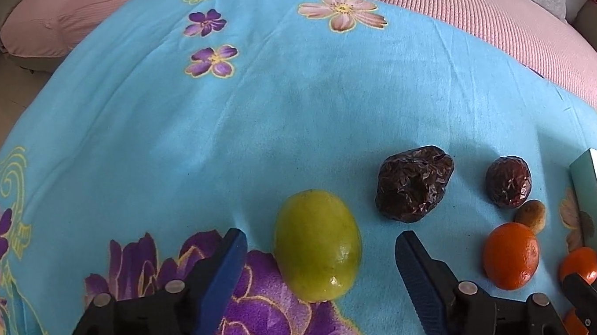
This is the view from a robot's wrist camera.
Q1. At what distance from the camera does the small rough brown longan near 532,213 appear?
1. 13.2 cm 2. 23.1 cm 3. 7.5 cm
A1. 1. 13.2 cm

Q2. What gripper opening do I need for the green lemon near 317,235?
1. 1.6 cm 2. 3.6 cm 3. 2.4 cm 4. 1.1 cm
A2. 2. 3.6 cm

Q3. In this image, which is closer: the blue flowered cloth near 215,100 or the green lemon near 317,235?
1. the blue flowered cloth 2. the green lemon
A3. 2. the green lemon

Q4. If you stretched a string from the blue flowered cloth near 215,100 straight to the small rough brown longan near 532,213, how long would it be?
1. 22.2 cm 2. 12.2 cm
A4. 1. 22.2 cm

